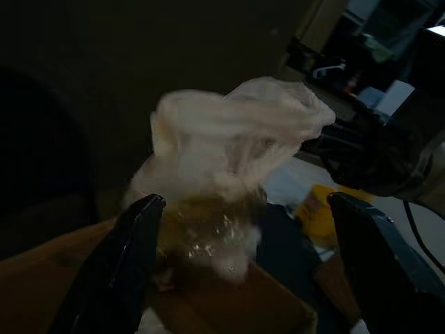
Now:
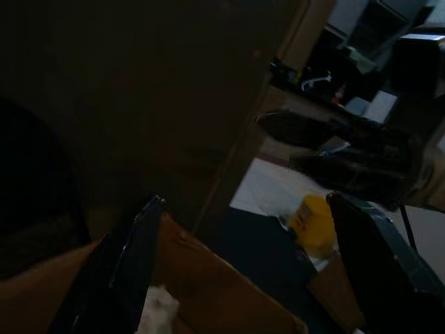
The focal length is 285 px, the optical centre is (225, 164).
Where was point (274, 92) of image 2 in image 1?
[290, 74]
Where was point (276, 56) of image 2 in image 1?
[294, 36]
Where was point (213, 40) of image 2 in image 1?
[230, 16]
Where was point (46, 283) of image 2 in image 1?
[55, 259]
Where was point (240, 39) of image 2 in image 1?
[257, 16]
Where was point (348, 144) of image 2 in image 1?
moved
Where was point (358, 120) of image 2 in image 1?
moved
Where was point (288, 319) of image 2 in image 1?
[297, 305]
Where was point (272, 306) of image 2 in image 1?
[281, 292]
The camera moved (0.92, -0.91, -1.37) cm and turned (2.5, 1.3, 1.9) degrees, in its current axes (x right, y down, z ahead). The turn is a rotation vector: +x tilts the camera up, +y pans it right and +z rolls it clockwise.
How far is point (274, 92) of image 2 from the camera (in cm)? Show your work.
Match in image 1: (290, 74)
Lens distortion: small
Corrected for the turn = (290, 74) rotated by (-2.5, -1.3, -1.9) degrees = (280, 86)
Shift in x = 280 - 274 = 6 px, too small to triangulate
Depth ≈ 57.8 cm
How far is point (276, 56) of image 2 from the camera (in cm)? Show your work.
Match in image 1: (294, 36)
Lens distortion: small
Corrected for the turn = (294, 36) rotated by (-2.5, -1.3, -1.9) degrees = (282, 49)
Shift in y = 49 - 56 = -7 px, too small to triangulate
Depth ≈ 55.6 cm
